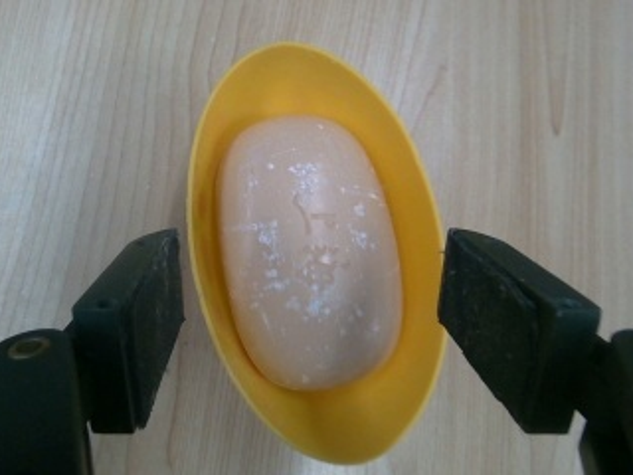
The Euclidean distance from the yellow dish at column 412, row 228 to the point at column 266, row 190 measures 0.051 metres.
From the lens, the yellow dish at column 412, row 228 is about 0.147 metres away.
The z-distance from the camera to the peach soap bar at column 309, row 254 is 0.131 metres.
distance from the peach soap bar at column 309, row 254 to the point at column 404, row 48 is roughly 0.132 metres
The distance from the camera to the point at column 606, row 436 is 0.064 metres.
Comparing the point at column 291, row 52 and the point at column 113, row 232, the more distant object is the point at column 113, row 232.
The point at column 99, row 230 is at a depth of 0.171 metres.
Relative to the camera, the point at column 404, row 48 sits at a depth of 0.210 metres.
